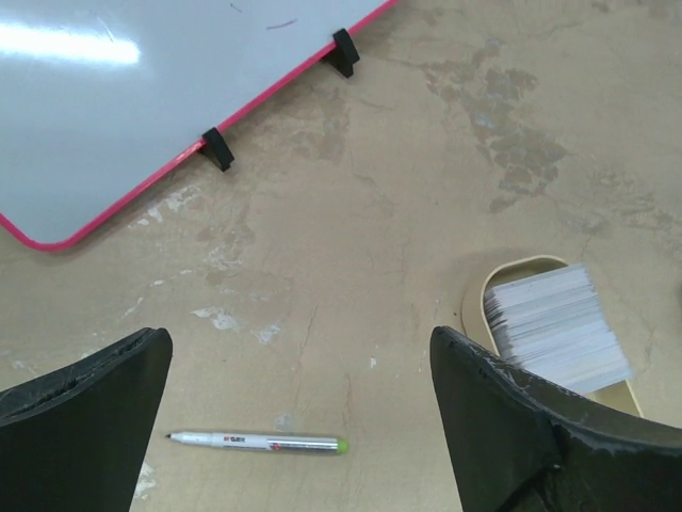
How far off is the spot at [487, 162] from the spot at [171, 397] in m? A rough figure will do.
0.35 meters

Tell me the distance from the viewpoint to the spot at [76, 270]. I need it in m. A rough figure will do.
0.35 meters

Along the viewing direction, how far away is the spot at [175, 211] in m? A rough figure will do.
0.37 meters

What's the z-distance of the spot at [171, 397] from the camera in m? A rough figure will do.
0.33 meters

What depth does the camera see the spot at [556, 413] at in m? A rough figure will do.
0.08 meters

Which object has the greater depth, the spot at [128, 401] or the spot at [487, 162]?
The spot at [487, 162]

